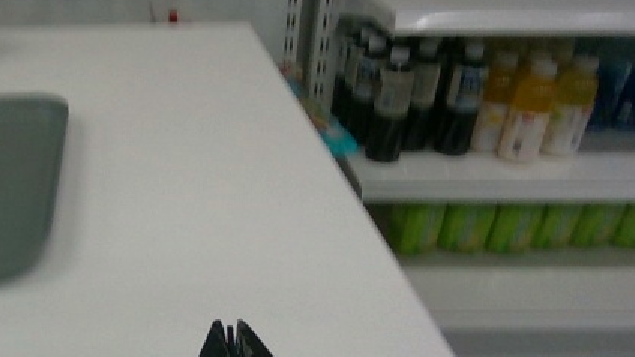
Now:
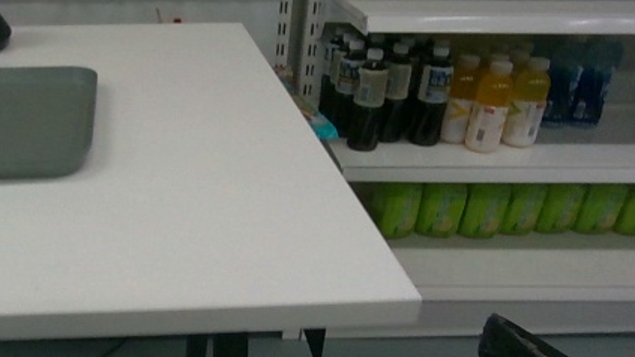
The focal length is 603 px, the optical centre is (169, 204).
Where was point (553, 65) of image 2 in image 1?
[600, 63]
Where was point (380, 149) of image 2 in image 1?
[402, 160]
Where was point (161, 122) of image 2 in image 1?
[151, 179]
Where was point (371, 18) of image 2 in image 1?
[399, 14]
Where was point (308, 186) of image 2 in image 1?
[358, 297]
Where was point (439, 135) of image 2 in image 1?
[469, 143]
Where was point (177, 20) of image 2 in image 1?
[173, 17]
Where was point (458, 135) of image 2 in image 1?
[491, 143]
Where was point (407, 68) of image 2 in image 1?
[435, 67]
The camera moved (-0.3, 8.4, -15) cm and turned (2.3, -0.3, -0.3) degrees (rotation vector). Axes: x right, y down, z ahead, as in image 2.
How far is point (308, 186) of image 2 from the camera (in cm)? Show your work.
Match in image 1: (358, 297)
Lens distortion: small
Without the rotation = (358, 297) rotated by (-2.3, 0.3, 0.3) degrees = (362, 323)
Disparity in y = 323 - 186 = 137 px
Pixels from centre = 323 - 204 = 119 px
Depth = (focal length * move down - pixels from centre * move ahead) / disparity = (603 * 8.4 - 119 * (-15)) / 137 = (5065.2 - (-1785)) / 137 = 6850.2 / 137 = 50.0 cm
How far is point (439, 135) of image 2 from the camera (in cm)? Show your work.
Match in image 1: (469, 143)
Lens distortion: small
Without the rotation = (469, 143) rotated by (-2.3, 0.3, 0.3) degrees = (472, 169)
Disparity in y = 169 - 135 = 34 px
Pixels from centre = 169 - 204 = -35 px
Depth = (focal length * move down - pixels from centre * move ahead) / disparity = (603 * 8.4 - (-35) * (-15)) / 34 = (5065.2 - 525) / 34 = 4540.2 / 34 = 133.5 cm
